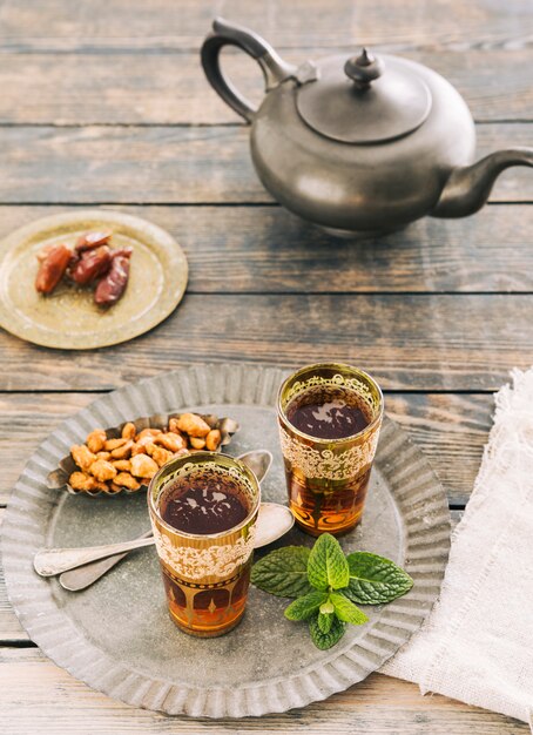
Which measures more along its longest side: the small oval metal dish seen at 116,432 or the silver spoon seen at 112,553? Tell me briefly.

bigger is the silver spoon

Tell me if the tea glass with red tea seen at 204,538 would slide into a 68 mm opening without touching the sides. Write 1 for yes and 0 for no.

1

The teapot lid seen at 364,99: how long? A rough figure will do. Tell me briefly.

It's about 91 mm long.

Width across the mint sprig seen at 329,585, please. A rough figure will do. Tell me briefly.

86 mm or so.

Could you figure out which of the tea glass with red tea seen at 204,538 and the small oval metal dish seen at 116,432 is farther away? Tell me briefly.

Probably the small oval metal dish.

how long is the tea glass with red tea seen at 204,538
A rough figure will do. Tell me briefly.

I make the tea glass with red tea seen at 204,538 about 98 mm.

how far away is the silver spoon seen at 112,553 from the camera in this shot
A rough figure will do. Tell me briefly.

805 mm or so.

Can you tell me which is farther away, the teapot lid seen at 364,99 or the mint sprig seen at 329,585? Tell me briefly.

Looks like the teapot lid.

